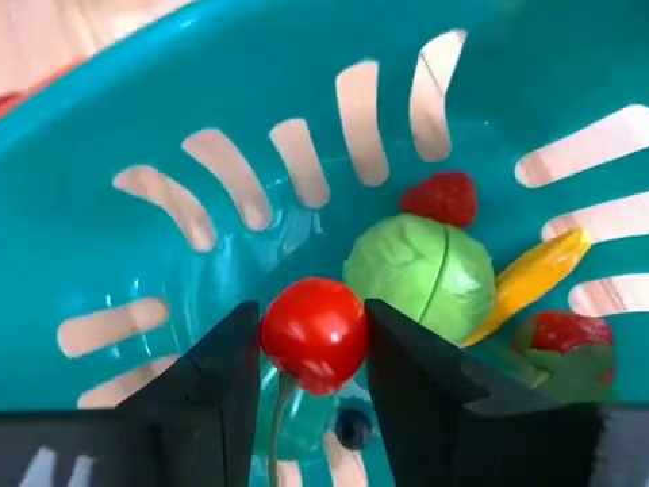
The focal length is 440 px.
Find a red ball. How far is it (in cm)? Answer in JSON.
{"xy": [313, 332], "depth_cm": 9.0}
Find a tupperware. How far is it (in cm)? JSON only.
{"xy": [37, 203], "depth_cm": 12.4}
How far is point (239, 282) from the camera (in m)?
0.191
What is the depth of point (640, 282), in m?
0.154
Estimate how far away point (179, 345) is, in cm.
19.4
